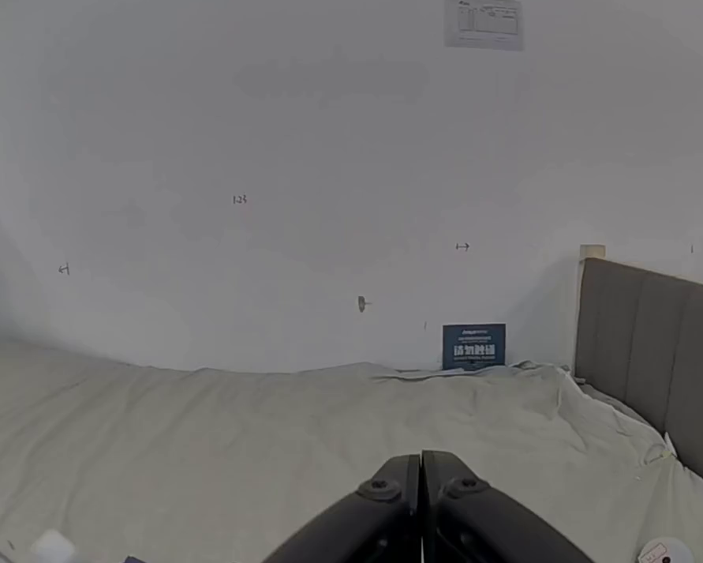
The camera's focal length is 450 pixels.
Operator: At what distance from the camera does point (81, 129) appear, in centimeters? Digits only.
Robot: 123.3
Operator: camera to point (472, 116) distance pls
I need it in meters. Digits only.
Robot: 1.117
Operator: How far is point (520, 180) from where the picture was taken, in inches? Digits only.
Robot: 44.4
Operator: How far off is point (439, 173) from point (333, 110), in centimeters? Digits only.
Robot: 33.4
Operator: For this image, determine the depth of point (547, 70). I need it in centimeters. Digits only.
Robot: 107.2
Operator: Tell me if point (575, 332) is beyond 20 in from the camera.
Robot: yep
